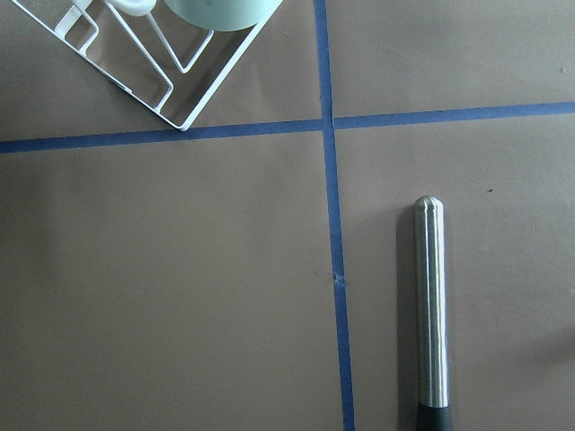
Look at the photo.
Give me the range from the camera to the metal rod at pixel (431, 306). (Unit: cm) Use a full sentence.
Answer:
The camera is separated from the metal rod at pixel (431, 306) by 34.2 cm.
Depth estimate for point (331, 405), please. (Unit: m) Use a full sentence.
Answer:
Relative to the camera, point (331, 405) sits at a depth of 0.358 m.
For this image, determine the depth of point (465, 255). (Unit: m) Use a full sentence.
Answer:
Seen from the camera, point (465, 255) lies at a depth of 0.359 m.
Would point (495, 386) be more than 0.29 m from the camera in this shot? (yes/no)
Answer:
yes
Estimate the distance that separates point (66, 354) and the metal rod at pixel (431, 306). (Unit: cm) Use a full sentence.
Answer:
distance from point (66, 354) to the metal rod at pixel (431, 306) is roughly 30.7 cm
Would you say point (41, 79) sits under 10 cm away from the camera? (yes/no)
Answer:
no
